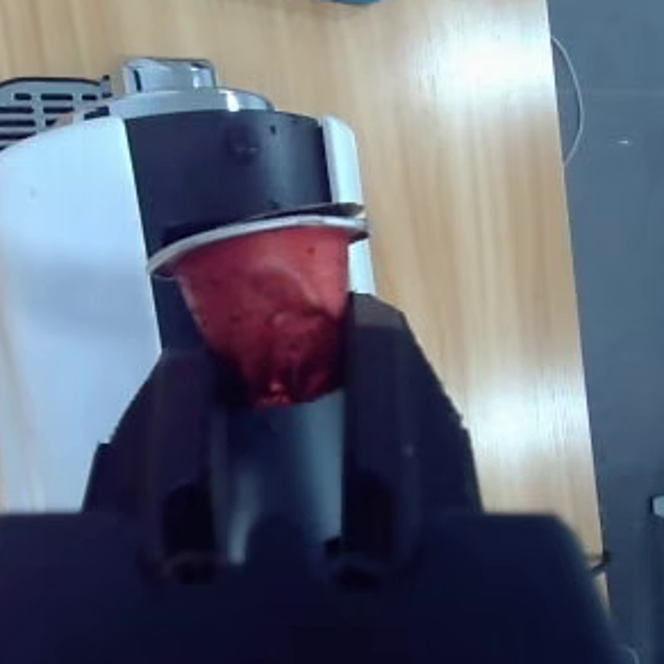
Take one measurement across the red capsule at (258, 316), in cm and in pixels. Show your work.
Real size ≈ 2.6 cm
Edge pixels: (258, 228), (258, 403)
Apparent size = 403 − 228 = 175 px
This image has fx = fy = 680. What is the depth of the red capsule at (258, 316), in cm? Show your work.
Distance = focal length × real size ÷ apparent size = 680 × 2.6 ÷ 175 = 10.1 cm
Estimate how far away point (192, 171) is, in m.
0.15
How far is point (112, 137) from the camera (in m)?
0.14
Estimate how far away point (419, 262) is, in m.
0.44
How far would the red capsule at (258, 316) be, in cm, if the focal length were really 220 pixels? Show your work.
Distance = focal length × real size ÷ apparent size = 220 × 2.6 ÷ 175 = 3.3 cm
